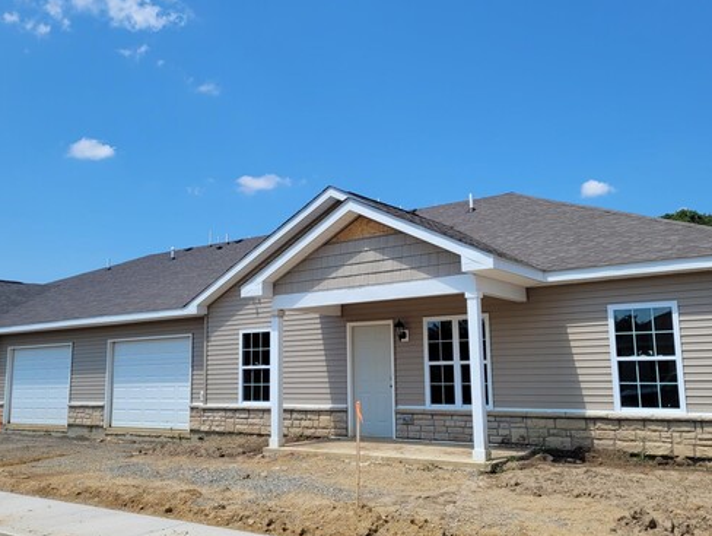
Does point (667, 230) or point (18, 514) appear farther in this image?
point (667, 230)

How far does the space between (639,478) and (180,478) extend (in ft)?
21.3

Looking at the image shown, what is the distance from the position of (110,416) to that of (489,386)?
10633mm

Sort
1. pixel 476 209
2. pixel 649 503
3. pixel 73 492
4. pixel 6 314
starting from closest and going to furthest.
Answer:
pixel 649 503 → pixel 73 492 → pixel 476 209 → pixel 6 314

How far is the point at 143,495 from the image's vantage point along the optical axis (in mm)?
8310

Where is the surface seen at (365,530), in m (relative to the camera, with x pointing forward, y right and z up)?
(6.36, 0.09, -2.48)

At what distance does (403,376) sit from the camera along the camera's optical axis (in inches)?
507

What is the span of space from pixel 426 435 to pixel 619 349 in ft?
12.6

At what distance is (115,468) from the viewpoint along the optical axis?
11345 millimetres

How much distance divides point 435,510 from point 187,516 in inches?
107

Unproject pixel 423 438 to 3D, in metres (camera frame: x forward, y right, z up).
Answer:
(12.46, 1.26, -3.17)

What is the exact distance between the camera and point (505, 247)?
12446 mm

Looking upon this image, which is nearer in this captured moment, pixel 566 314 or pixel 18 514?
pixel 18 514

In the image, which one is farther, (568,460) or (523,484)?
(568,460)

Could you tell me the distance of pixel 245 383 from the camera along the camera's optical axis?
15088 millimetres

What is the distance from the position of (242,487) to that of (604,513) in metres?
4.68

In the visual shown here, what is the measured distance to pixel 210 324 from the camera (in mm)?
15750

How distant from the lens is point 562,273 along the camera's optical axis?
10935mm

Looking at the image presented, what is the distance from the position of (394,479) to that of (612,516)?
3.29m

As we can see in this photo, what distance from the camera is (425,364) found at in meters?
12.6

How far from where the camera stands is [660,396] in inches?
408

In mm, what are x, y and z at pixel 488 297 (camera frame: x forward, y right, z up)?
(11866, 2349, -519)

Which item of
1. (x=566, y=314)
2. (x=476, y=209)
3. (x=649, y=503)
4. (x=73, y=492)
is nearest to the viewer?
(x=649, y=503)
